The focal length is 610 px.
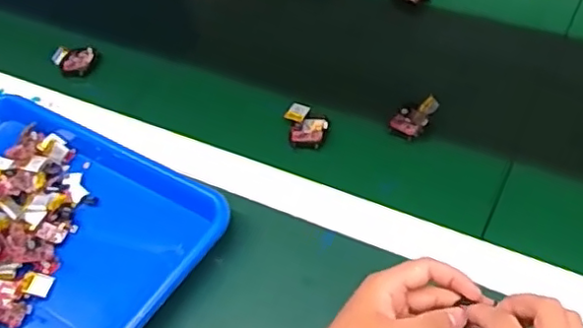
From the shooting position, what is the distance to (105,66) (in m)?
0.745

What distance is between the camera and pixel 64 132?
657 mm

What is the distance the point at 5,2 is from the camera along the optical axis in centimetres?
175.2

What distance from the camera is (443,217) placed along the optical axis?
0.548m

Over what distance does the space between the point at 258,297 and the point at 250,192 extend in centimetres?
34.1

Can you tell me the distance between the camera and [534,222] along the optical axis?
0.518 m

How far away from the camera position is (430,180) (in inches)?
22.44

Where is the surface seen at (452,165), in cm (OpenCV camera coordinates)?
(15.6, 0.2, 57.3)

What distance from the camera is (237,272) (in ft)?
1.743

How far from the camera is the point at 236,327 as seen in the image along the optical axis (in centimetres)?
50.9

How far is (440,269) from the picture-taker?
16.96 inches

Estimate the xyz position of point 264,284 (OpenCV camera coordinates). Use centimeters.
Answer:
(-2.0, 10.1, 52.3)

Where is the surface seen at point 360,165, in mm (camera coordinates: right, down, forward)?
(71, 2, 595)

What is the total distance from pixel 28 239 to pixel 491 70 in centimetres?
51.3
